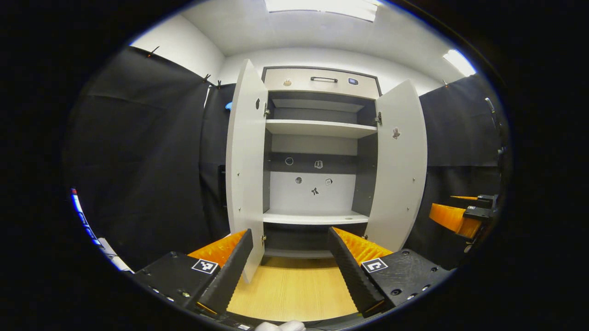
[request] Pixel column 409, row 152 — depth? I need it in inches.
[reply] 12.8
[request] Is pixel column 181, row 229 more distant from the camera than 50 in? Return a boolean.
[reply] false
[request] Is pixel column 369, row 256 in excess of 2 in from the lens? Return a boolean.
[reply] true
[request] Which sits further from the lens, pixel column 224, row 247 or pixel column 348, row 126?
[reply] pixel column 348, row 126
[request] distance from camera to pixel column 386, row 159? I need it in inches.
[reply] 17.8
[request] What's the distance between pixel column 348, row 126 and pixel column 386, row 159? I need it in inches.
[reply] 8.1
